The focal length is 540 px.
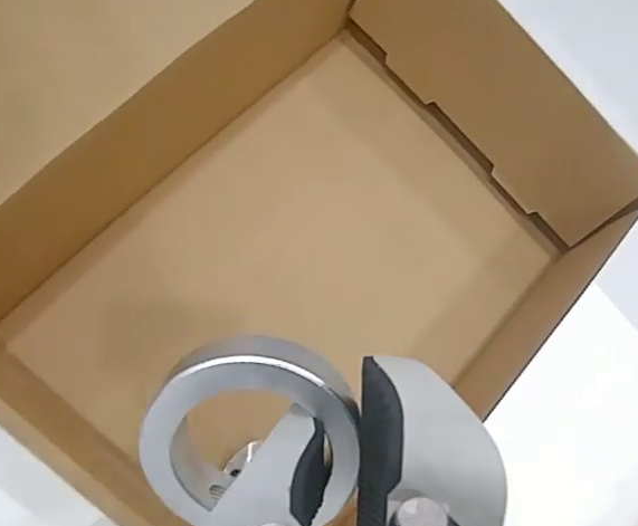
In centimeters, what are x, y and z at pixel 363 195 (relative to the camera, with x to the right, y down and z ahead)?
(2.6, -3.6, 33.4)

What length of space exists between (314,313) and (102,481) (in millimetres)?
139

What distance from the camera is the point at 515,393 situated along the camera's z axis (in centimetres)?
31.7

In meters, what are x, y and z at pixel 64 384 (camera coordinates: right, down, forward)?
(-0.127, 0.062, 0.268)

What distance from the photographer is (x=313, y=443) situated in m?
0.107

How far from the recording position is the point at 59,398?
0.871ft

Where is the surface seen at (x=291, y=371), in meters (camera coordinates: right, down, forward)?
(-0.006, 0.024, 0.111)

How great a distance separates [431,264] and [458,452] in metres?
0.249

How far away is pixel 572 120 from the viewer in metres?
0.300

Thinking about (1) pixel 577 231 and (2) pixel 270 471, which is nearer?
(2) pixel 270 471

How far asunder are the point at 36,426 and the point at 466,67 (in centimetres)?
28.6

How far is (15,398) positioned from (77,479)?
0.155 feet

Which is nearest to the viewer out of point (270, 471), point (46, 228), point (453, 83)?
point (270, 471)

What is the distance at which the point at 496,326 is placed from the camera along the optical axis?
322 millimetres

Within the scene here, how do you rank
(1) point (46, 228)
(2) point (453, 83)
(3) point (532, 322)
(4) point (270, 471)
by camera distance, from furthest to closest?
(2) point (453, 83) > (3) point (532, 322) > (1) point (46, 228) > (4) point (270, 471)

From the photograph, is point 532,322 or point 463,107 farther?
point 463,107

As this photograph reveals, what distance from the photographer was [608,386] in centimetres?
33.2

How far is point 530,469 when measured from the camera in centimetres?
30.3

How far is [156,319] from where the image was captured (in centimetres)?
28.8

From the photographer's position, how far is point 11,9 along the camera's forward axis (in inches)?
10.72

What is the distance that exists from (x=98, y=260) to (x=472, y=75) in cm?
23.1

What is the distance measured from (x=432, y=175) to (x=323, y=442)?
0.262 meters

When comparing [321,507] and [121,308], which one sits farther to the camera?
[121,308]
